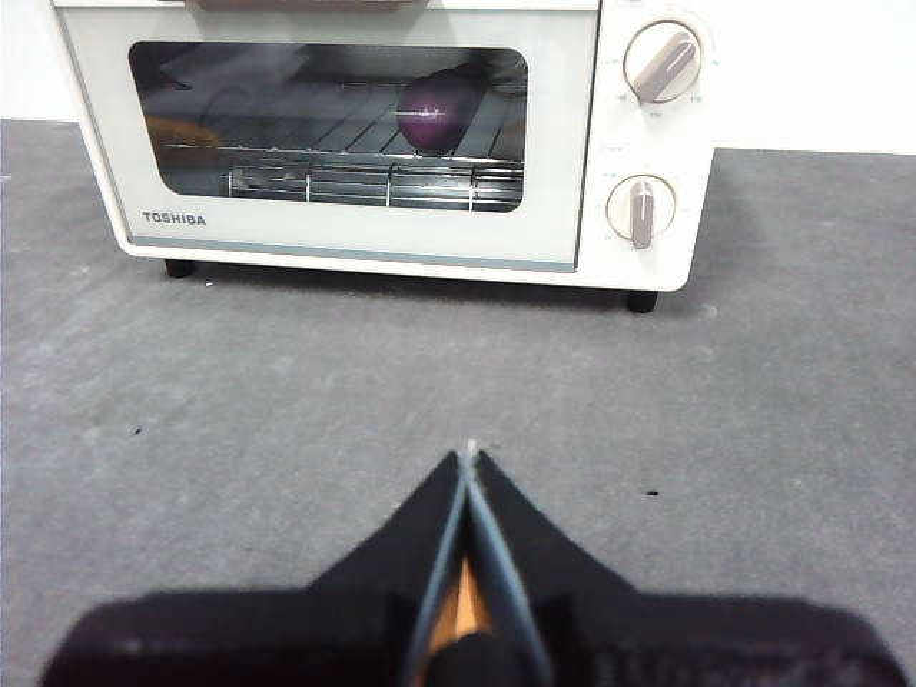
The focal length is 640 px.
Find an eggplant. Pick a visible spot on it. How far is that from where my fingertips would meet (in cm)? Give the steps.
Where the fingertips would meet: pixel (468, 466), depth ≈ 13.4 cm
Eggplant: pixel (437, 108), depth ≈ 34.9 cm
Ahead = object depth - fingertip depth = 34.9 - 13.4 = 21.5 cm
Right of the fingertips ≈ -1.7 cm
Down from the fingertips ≈ -15.2 cm
Total distance = √(ahead² + right² + down²) = √(21.5² + (-1.7)² + (-15.2)²) = 26.4 cm
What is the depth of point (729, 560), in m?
0.256
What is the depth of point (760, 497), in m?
0.283
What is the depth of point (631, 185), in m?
0.349
